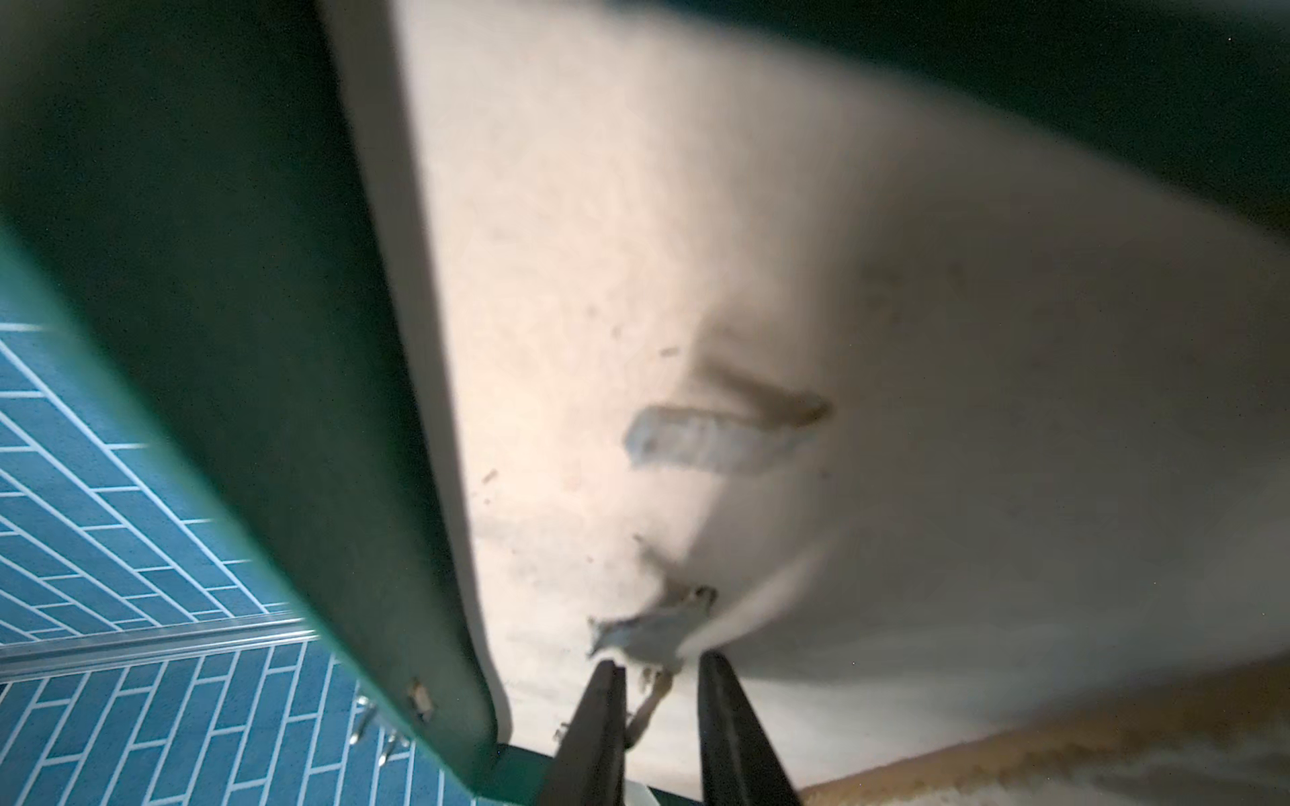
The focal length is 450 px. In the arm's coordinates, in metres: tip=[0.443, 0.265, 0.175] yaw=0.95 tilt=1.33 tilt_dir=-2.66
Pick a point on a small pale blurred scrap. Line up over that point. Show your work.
Small pale blurred scrap: at (656, 632)
Going straight down, the gripper lands at: (654, 676)
Offset right in the picture: about 0.008 m
Offset up in the picture: about 0.012 m
Picture right, in the arm's axes = (cos(yaw), sin(yaw)) = (cos(0.95), sin(0.95)) = (0.582, 0.813)
Picture up, in the arm's axes = (-sin(yaw), cos(yaw)) = (-0.813, 0.582)
Move = offset right * picture right + offset up * picture up = 0.008 * (0.582, 0.813) + 0.012 * (-0.813, 0.582) = (-0.005, 0.013) m
Goal = tip + move = (0.443, 0.265) + (-0.005, 0.013) = (0.438, 0.278) m
Length of the move = sqrt((-0.005)^2 + 0.013^2) = 0.014 m
Lined up before moving (within 0.02 m)? 0.014 < 0.02, so yes
